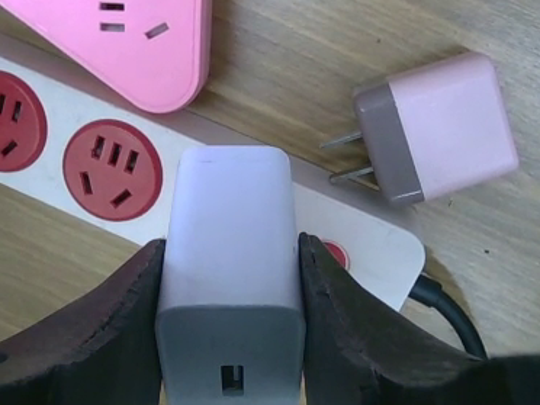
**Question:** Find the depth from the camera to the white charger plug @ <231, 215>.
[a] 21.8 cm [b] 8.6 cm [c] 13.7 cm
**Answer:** c

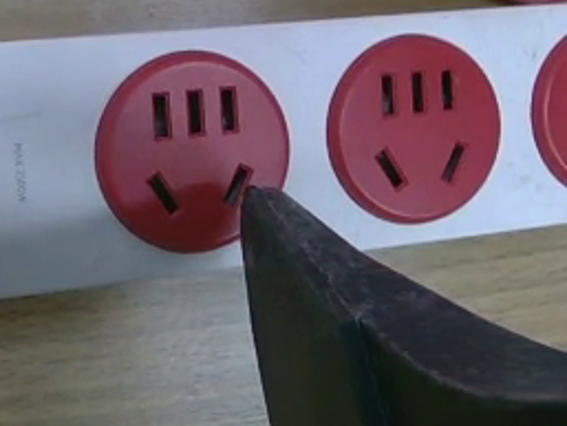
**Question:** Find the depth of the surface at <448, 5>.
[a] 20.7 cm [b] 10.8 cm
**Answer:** a

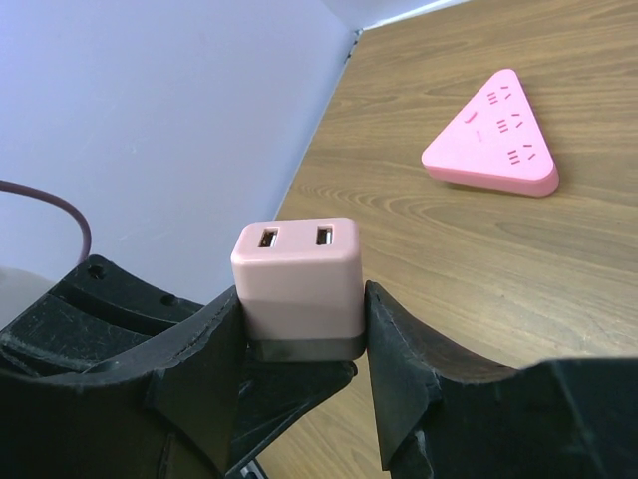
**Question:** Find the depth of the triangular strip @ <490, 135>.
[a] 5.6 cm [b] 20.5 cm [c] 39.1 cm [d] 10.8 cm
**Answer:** c

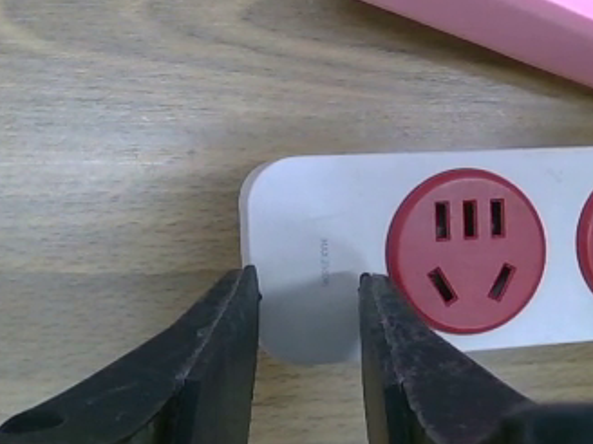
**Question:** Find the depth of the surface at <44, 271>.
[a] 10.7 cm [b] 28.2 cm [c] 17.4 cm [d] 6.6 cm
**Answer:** c

